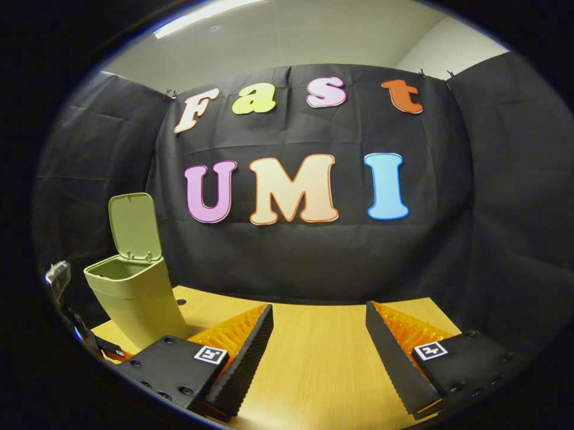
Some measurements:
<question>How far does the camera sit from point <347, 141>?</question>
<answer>Roughly 75.8 cm.</answer>
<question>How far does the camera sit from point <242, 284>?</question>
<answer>Roughly 85.8 cm.</answer>
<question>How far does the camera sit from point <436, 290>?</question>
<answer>Roughly 63.7 cm.</answer>
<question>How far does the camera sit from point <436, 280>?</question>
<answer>Roughly 64.0 cm.</answer>
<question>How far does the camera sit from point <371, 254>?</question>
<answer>Roughly 71.1 cm.</answer>
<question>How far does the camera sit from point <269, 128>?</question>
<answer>Roughly 87.0 cm.</answer>
